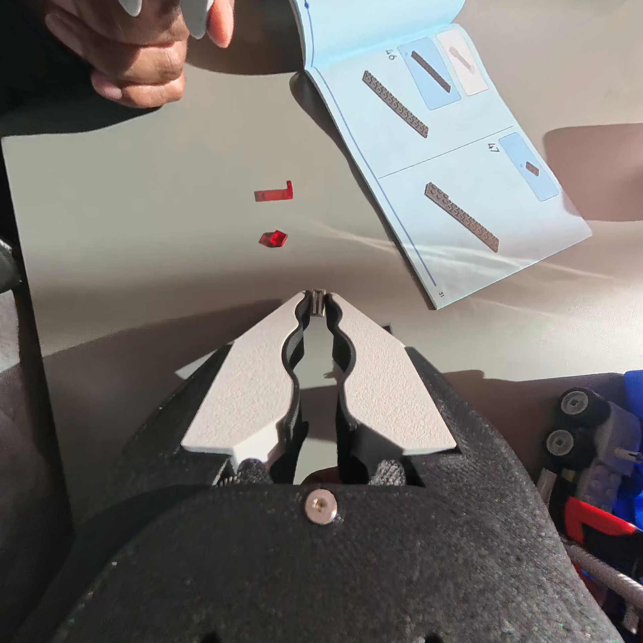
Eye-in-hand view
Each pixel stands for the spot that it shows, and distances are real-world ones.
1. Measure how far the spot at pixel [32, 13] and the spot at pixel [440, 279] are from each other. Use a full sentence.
From the spot at pixel [32, 13] to the spot at pixel [440, 279] it is 27.6cm.
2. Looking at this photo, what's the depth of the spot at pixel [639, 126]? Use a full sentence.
Seen from the camera, the spot at pixel [639, 126] lies at a depth of 20.7cm.
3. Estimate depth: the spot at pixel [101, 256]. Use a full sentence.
The camera sees the spot at pixel [101, 256] at a depth of 16.3cm.
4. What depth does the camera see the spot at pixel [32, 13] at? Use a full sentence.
The spot at pixel [32, 13] appears at a camera distance of 14.8cm.
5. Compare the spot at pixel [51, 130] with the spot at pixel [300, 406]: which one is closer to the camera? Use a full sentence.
Comparing the spot at pixel [51, 130] with the spot at pixel [300, 406], the nearer to the camera is the spot at pixel [300, 406].
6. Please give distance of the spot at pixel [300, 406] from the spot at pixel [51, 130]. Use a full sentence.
The 3D distance between the spot at pixel [300, 406] and the spot at pixel [51, 130] comes to 24.0cm.
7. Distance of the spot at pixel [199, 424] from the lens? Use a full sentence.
From where the picture was taken, the spot at pixel [199, 424] is about 6.9cm away.
